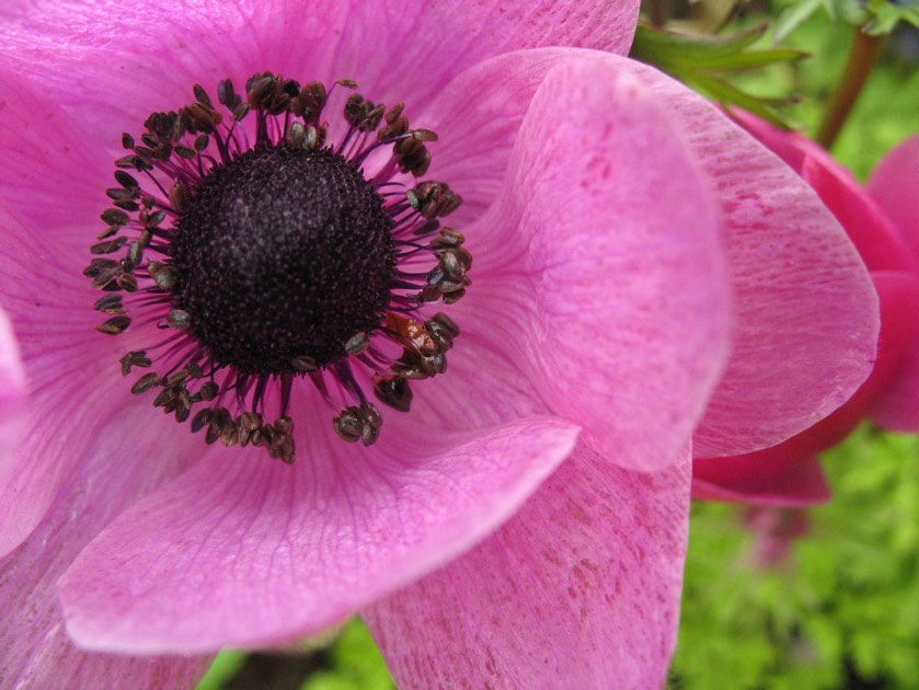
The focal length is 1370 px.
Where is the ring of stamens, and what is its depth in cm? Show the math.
Location: (165, 273)
Edge pixels: (116, 177), (445, 355)
Span in the image = sqrt((445 - 116)**2 + (355 - 177)**2) = 374 px
True span ~ 2.7 cm
Depth = focal length * true span / span in the image = 1370 * 2.7 / 374 = 9.9 cm
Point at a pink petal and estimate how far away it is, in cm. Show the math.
Location: (297, 540)
Edge pixels: (65, 610), (569, 452)
Span in the image = sqrt((569 - 65)**2 + (610 - 452)**2) = 528 px
True span ~ 3.3 cm
Depth = focal length * true span / span in the image = 1370 * 3.3 / 528 = 8.6 cm
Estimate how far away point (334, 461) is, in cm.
9.8
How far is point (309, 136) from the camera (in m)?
0.096
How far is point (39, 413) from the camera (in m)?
0.095
